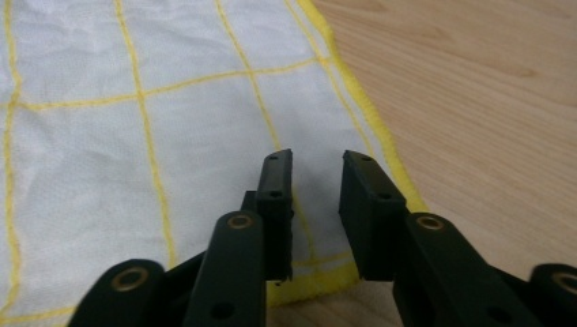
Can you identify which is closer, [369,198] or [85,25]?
[369,198]

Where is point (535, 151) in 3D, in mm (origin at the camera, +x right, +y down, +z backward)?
(111, -5, -132)

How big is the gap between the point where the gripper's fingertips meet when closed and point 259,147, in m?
0.026

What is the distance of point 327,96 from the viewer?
0.441 ft

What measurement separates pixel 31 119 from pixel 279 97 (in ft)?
0.329

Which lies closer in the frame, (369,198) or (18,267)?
(369,198)

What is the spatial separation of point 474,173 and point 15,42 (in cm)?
20.9

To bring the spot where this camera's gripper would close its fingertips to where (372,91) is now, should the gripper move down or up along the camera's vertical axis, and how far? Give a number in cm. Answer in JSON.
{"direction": "up", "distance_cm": 4.0}

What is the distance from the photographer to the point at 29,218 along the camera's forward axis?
101 millimetres

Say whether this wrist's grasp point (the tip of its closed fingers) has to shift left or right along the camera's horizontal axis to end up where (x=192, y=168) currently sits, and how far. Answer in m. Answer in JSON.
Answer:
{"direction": "left", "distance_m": 0.046}

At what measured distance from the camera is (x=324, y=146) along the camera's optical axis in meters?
0.124

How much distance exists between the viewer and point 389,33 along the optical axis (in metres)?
0.154

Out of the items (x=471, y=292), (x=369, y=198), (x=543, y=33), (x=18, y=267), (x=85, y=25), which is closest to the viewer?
(x=471, y=292)

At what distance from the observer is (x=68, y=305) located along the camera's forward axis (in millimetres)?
93

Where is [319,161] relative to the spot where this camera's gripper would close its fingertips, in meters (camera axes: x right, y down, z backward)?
(0.004, -0.007, -0.009)

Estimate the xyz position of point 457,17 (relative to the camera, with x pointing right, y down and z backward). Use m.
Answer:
(0.095, -0.082, -0.164)

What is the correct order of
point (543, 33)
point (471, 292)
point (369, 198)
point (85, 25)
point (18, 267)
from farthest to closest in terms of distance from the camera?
point (543, 33), point (85, 25), point (18, 267), point (369, 198), point (471, 292)

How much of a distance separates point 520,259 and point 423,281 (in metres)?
0.085

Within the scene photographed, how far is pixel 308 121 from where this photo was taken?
12.8cm

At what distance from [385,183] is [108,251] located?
0.093m

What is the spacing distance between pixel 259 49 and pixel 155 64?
4.8 cm

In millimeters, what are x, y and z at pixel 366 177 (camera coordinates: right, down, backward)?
(21, 4, -79)

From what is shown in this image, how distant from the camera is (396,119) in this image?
0.133m

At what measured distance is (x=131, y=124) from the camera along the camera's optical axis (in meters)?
0.119

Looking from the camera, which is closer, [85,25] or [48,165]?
[48,165]

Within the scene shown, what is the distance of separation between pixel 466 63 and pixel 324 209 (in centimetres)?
11.0

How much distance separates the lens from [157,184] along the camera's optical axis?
0.111m
